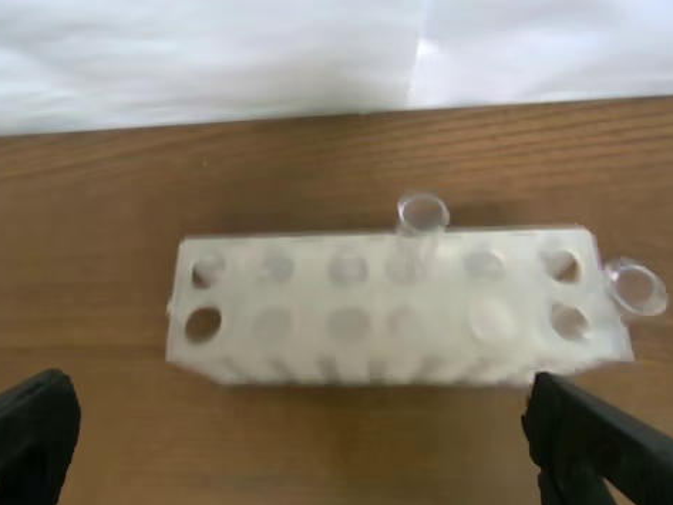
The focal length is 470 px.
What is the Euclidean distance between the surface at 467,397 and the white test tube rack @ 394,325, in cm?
roughly 10.0 cm
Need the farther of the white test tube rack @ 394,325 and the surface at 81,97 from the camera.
the surface at 81,97
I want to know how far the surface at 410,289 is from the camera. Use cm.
roughly 19.6 cm
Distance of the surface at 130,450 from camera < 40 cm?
yes
